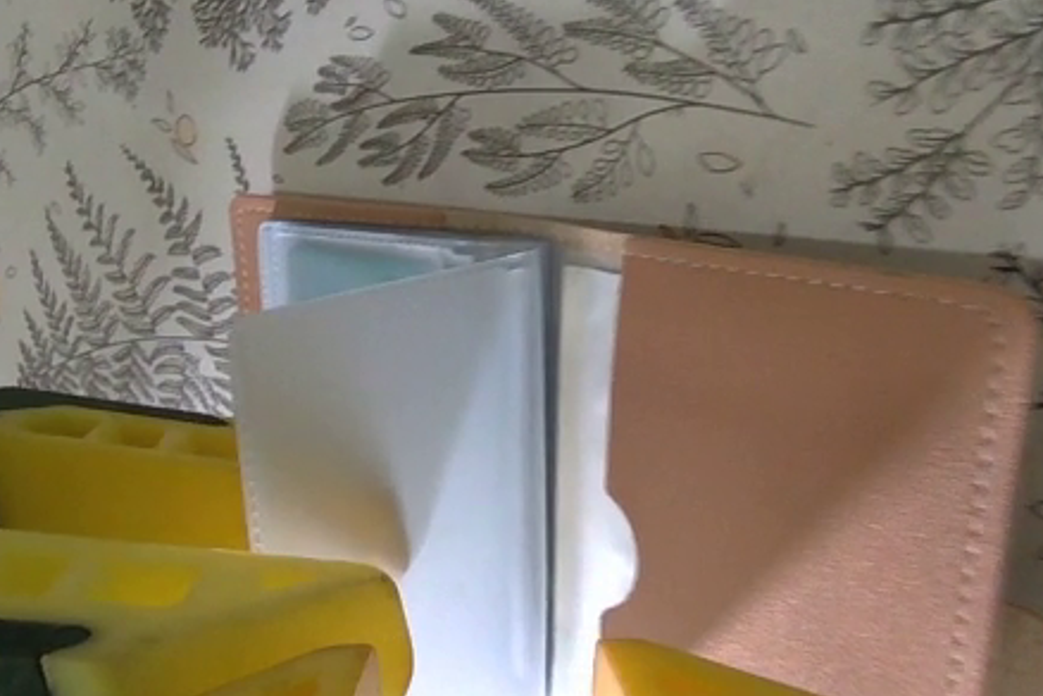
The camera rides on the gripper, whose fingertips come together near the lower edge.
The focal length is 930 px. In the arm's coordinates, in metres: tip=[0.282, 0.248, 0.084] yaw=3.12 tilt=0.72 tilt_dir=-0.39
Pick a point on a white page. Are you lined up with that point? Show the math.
White page: pixel (398, 432)
Going straight down, the gripper lands at: (719, 521)
Gap right in the image ~ -0.031 m
Gap up in the image ~ 0.015 m
Image right, in the arm's axes = (cos(yaw), sin(yaw)) = (cos(3.12), sin(3.12)) = (-1.000, 0.022)
Image up, in the arm's axes = (-sin(yaw), cos(yaw)) = (-0.022, -1.000)
Move = gap right * image right + gap up * image up = -0.031 * (-1.000, 0.022) + 0.015 * (-0.022, -1.000) = (0.031, -0.016) m
New position = tip + move = (0.282, 0.248) + (0.031, -0.016) = (0.313, 0.232) m
Length of the move = sqrt(0.031**2 + (-0.016)**2) = 0.035 m
Lined up (within 0.02 m)? 0.035 >= 0.02, so no
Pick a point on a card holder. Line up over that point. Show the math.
Card holder: pixel (813, 480)
Going straight down, the gripper lands at: (719, 521)
Gap right in the image ~ 0.014 m
Gap up in the image ~ 0.009 m
Image right, in the arm's axes = (cos(yaw), sin(yaw)) = (cos(3.12), sin(3.12)) = (-1.000, 0.022)
Image up, in the arm's axes = (-sin(yaw), cos(yaw)) = (-0.022, -1.000)
Move = gap right * image right + gap up * image up = 0.014 * (-1.000, 0.022) + 0.009 * (-0.022, -1.000) = (-0.014, -0.009) m
New position = tip + move = (0.282, 0.248) + (-0.014, -0.009) = (0.268, 0.239) m
Length of the move = sqrt((-0.014)**2 + (-0.009)**2) = 0.017 m
Lined up already (within 0.02 m)? 0.017 < 0.02, so yes
